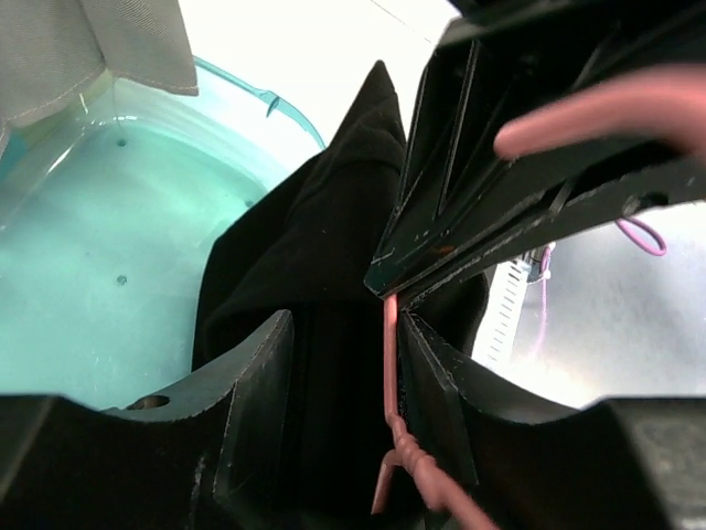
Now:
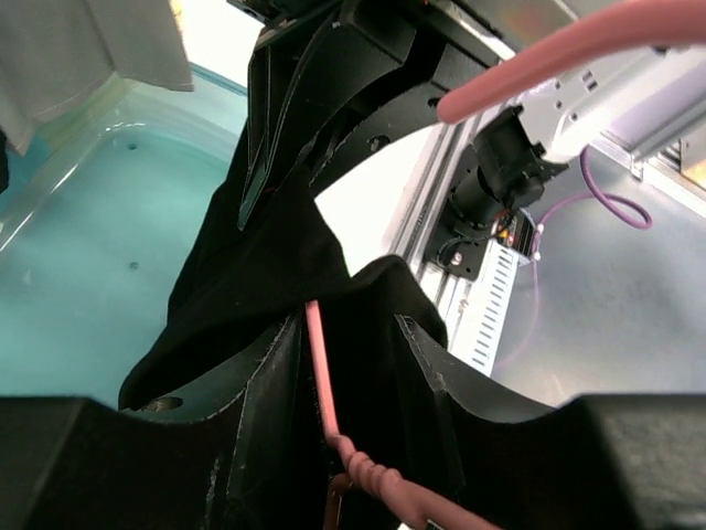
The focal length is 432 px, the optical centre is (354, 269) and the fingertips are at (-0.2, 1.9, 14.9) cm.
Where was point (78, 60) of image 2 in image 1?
[65, 56]
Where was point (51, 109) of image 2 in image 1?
[31, 111]
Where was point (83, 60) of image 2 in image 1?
[70, 56]
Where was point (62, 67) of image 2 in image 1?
[43, 65]
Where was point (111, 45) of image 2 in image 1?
[104, 41]
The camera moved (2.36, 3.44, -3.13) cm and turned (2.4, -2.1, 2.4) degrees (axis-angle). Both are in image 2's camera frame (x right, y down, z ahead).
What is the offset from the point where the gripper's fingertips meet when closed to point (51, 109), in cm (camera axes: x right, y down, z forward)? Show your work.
Match in image 1: (31, 111)
Lens distortion: small
With the camera's turn undone = (31, 111) rotated by (-2.4, 2.1, -2.4) degrees = (53, 148)
Disparity in y = 148 - 109 = 39 px
Pixels from centre = 148 - 269 = -121 px
Depth = (focal length × move down - pixels from centre × move ahead) / disparity = (432 × 3.44 - (-121) × (-3.13)) / 39 = (1486.08 - 378.73) / 39 = 1107.35 / 39 = 28.4 cm
Right of the camera ≈ -20.2 cm
Down from the camera ≈ -10.7 cm
From the fingertips = (right, down, depth) - fingertips = (-20.2, -10.7, 28.4) - (-0.2, 1.9, 14.9) = (-20.0, -12.6, 13.5) cm
Between the fingers? no
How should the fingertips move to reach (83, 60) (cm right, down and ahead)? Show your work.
Match in image 1: (70, 56)
Lens distortion: small
With the camera's turn undone = (70, 56) rotated by (-2.4, 2.1, -2.4) degrees = (89, 94)
Disparity in y = 94 - 60 = 34 px
Pixels from centre = 94 - 269 = -175 px
Depth = (focal length × move down - pixels from centre × move ahead) / disparity = (432 × 3.44 - (-175) × (-3.13)) / 34 = (1486.08 - 547.75) / 34 = 938.33 / 34 = 27.6 cm
Right of the camera ≈ -17.6 cm
Down from the camera ≈ -13.6 cm
From the fingertips = (right, down, depth) - fingertips = (-17.6, -13.6, 27.6) - (-0.2, 1.9, 14.9) = (-17.4, -15.5, 12.7) cm
Between the fingers? no
